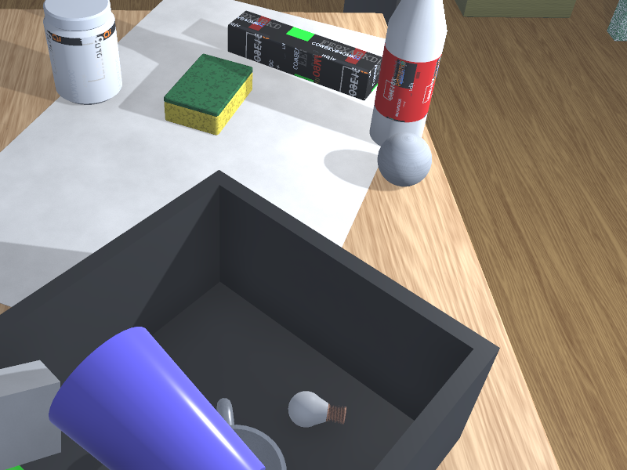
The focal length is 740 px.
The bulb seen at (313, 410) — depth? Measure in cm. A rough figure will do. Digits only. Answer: 56
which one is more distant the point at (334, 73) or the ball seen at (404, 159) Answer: point at (334, 73)
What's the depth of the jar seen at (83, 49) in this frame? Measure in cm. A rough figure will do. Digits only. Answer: 78
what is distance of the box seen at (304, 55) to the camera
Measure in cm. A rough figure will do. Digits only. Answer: 89
